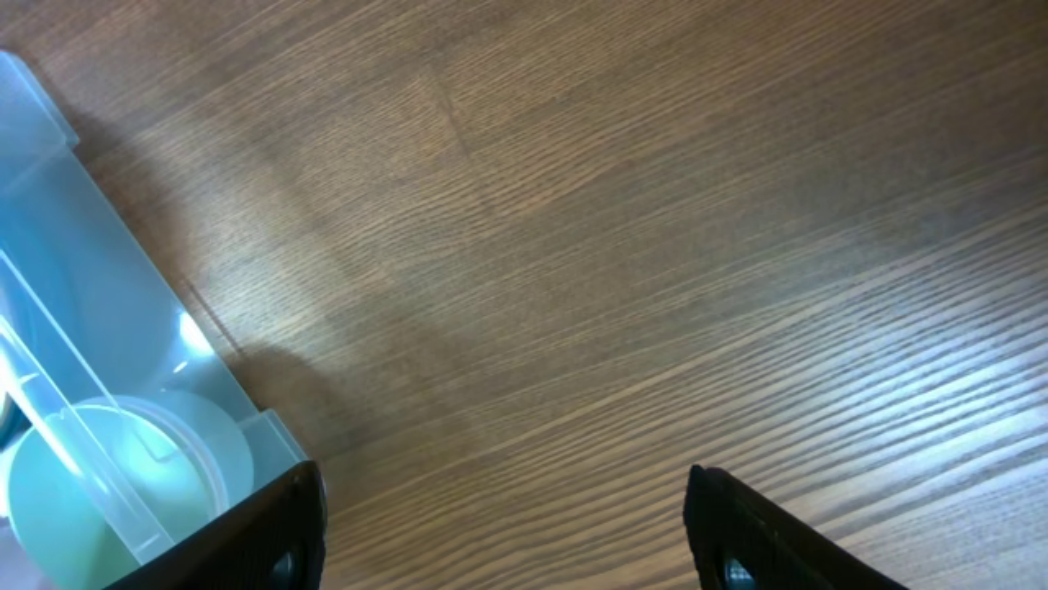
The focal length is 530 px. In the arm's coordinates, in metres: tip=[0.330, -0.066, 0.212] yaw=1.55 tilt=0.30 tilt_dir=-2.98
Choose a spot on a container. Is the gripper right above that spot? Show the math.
Container: pixel (118, 382)
Spot straight below the gripper: (542, 302)
Gap right in the image ~ -0.234 m
Gap up in the image ~ -0.042 m
Image right, in the arm's axes = (cos(yaw), sin(yaw)) = (cos(1.55), sin(1.55)) = (0.021, 1.000)
Image up, in the arm's axes = (-sin(yaw), cos(yaw)) = (-1.000, 0.021)
Move = gap right * image right + gap up * image up = -0.234 * (0.021, 1.000) + (-0.042) * (-1.000, 0.021) = (0.037, -0.235) m
Goal = tip + move = (0.330, -0.066) + (0.037, -0.235) = (0.367, -0.301) m
Length of the move = sqrt(0.037**2 + (-0.235)**2) = 0.238 m
Lined up (within 0.02 m)? 0.238 >= 0.02, so no
